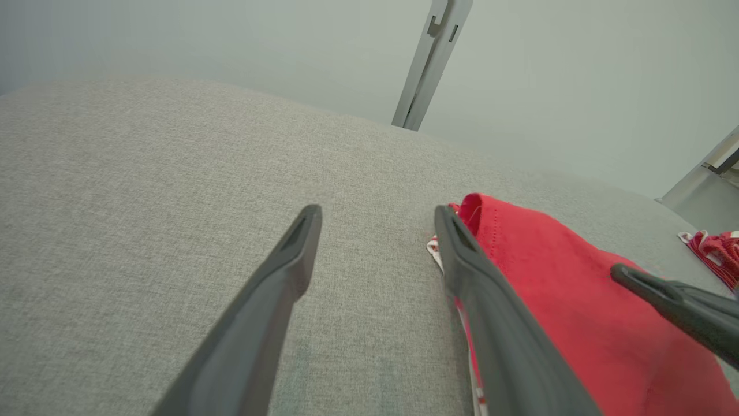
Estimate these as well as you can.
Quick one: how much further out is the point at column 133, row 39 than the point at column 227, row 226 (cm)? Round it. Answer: 36 cm
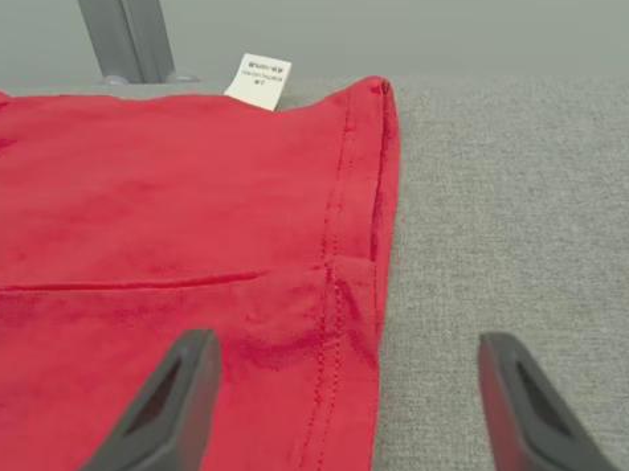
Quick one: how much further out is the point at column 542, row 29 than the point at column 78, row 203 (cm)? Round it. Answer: 38 cm
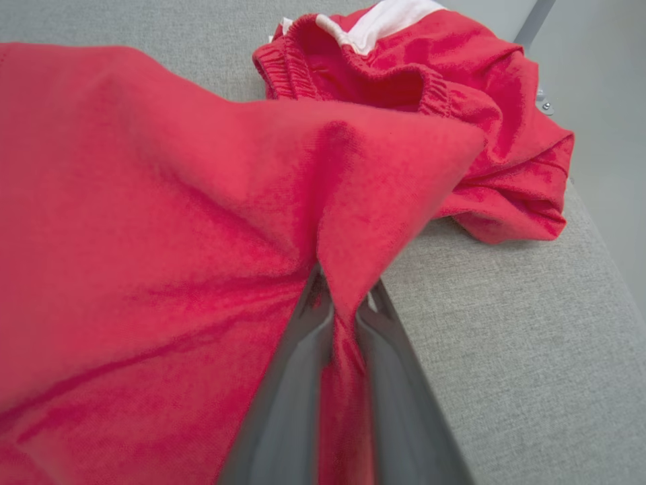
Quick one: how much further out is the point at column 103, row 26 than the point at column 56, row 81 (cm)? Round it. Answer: 9 cm
